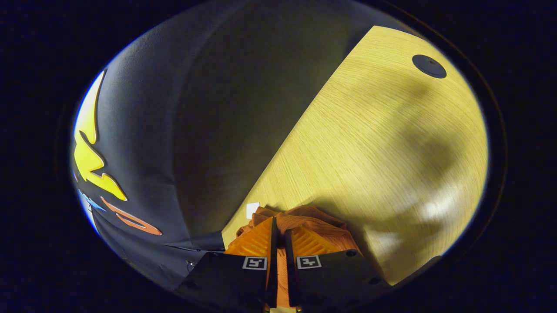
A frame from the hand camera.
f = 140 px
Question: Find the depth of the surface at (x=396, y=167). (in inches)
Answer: 4.6 inches or so.

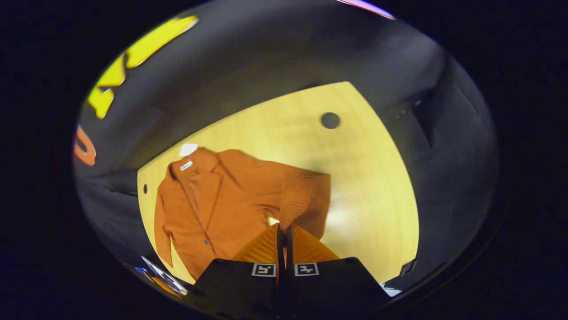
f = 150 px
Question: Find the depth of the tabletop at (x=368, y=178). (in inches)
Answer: 11.5 inches or so.

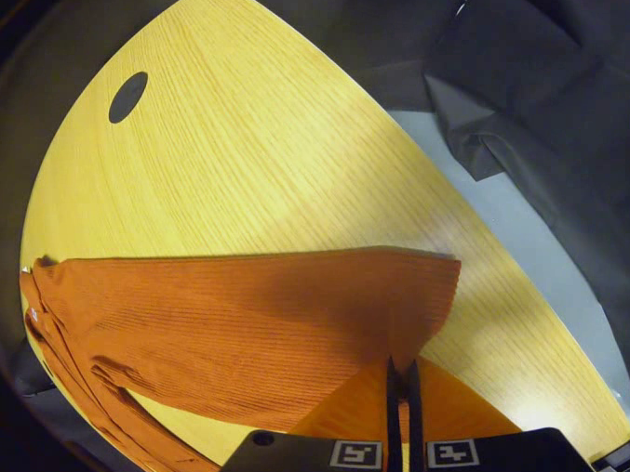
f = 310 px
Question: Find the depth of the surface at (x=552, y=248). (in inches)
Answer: 25.7 inches or so.

